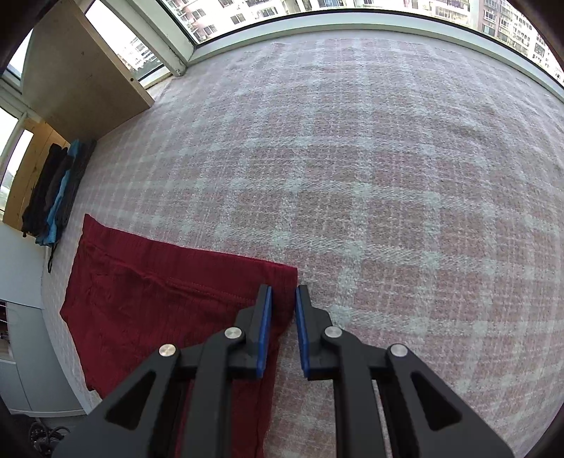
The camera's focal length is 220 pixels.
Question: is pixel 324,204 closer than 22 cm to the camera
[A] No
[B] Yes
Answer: B

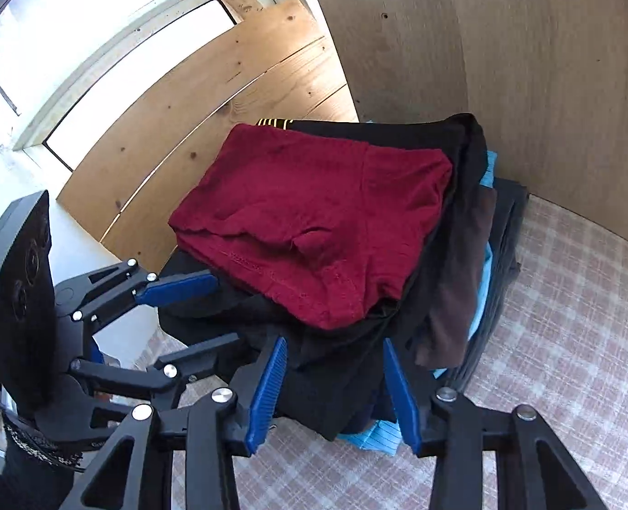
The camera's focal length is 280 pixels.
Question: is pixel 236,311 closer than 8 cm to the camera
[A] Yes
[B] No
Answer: B

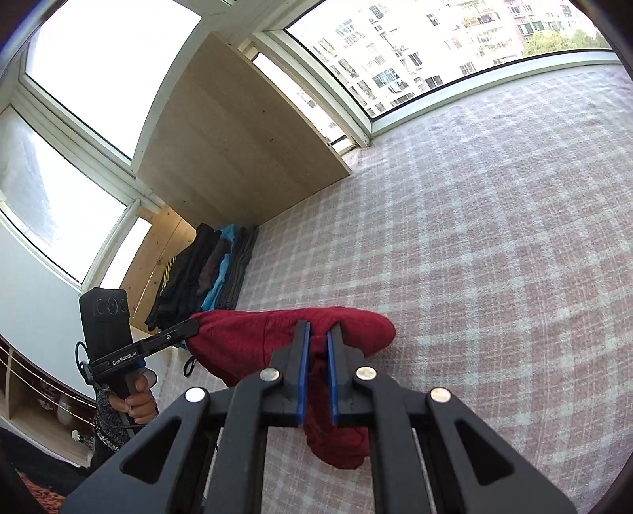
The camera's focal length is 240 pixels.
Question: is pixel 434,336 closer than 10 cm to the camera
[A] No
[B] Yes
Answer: A

